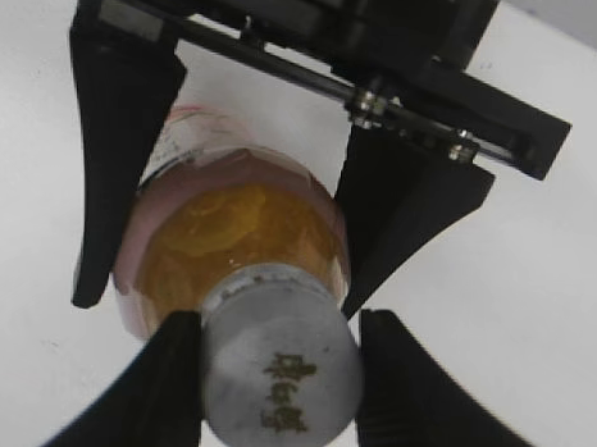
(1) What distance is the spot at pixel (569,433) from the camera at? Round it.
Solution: 0.43 m
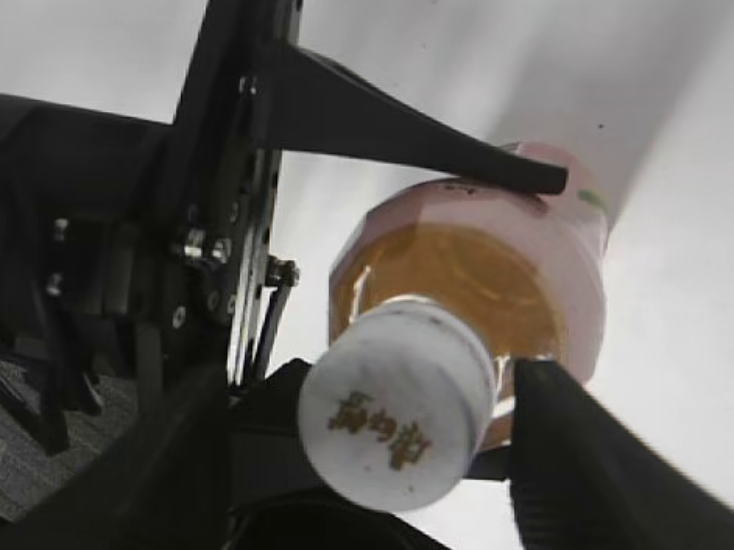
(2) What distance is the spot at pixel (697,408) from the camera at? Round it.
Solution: 0.31 m
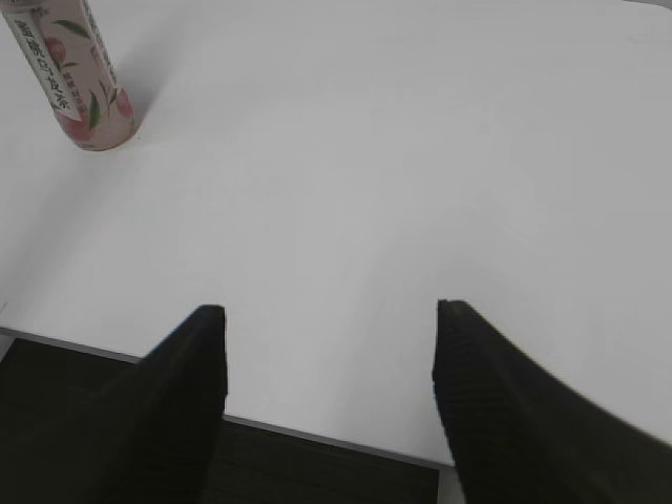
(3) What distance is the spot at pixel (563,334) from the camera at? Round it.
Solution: 0.37 m
